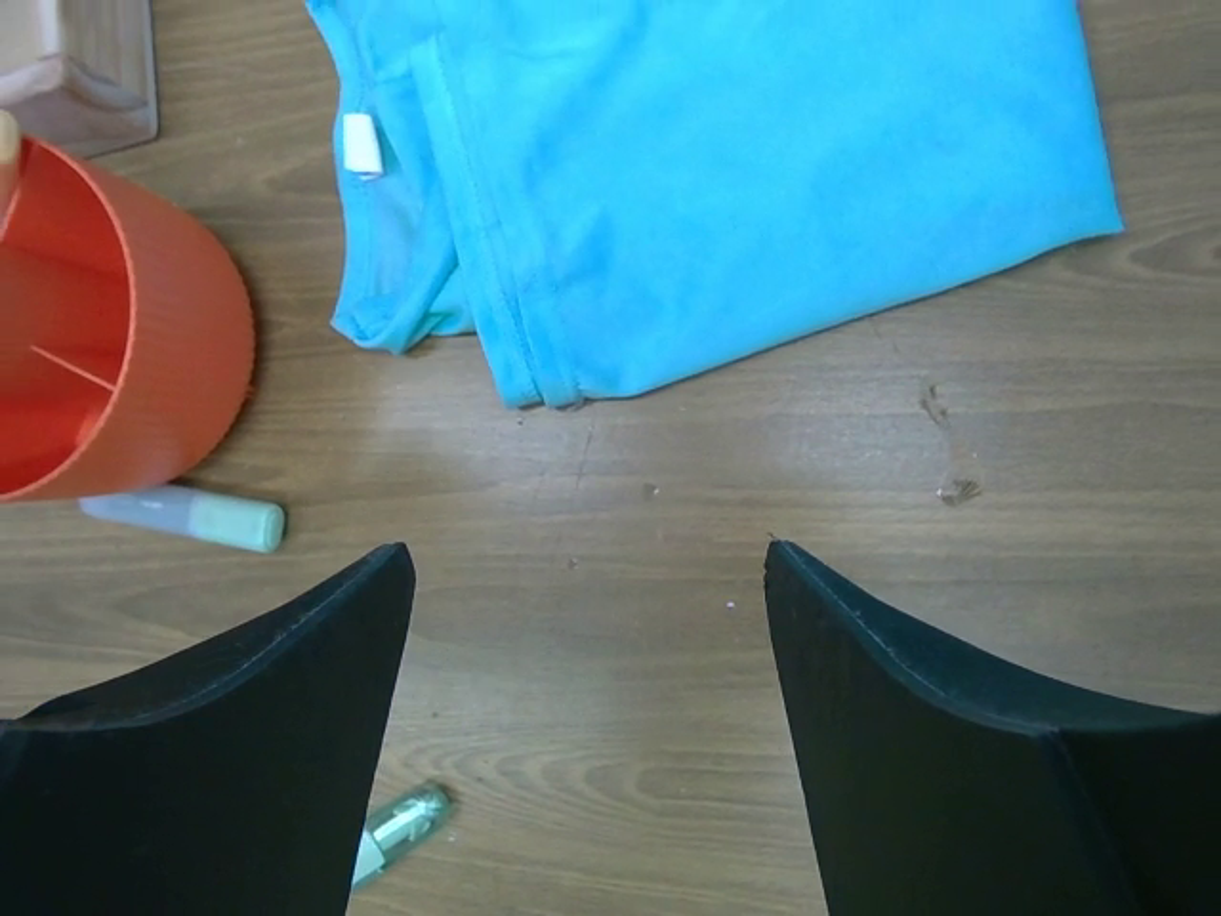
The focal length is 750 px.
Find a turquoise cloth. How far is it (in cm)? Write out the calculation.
Location: (641, 191)
Edges: (344, 203), (1115, 203)
Span in pixels = 1115 - 344 = 771 px
Actual span ≈ 32.6 cm
Depth = focal length * actual span / span in pixels = 750 * 32.6 / 771 = 31.7 cm
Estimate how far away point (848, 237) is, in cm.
28.9
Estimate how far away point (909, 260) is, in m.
0.287
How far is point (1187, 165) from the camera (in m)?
0.281
